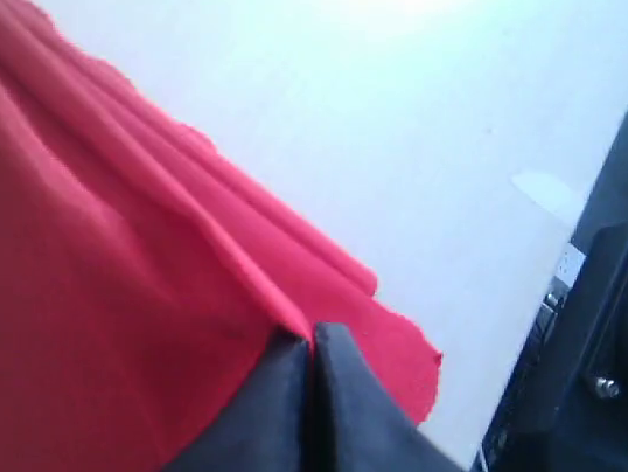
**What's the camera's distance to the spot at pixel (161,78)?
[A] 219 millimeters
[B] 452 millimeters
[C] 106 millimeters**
[A] 219 millimeters

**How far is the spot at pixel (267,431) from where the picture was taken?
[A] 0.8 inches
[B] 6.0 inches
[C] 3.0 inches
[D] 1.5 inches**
[C] 3.0 inches

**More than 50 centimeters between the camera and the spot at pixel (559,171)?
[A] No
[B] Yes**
[A] No

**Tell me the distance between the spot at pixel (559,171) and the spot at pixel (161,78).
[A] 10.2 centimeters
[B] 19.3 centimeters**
[B] 19.3 centimeters

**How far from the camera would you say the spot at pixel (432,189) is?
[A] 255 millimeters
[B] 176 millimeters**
[A] 255 millimeters

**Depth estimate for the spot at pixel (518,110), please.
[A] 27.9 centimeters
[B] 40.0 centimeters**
[A] 27.9 centimeters

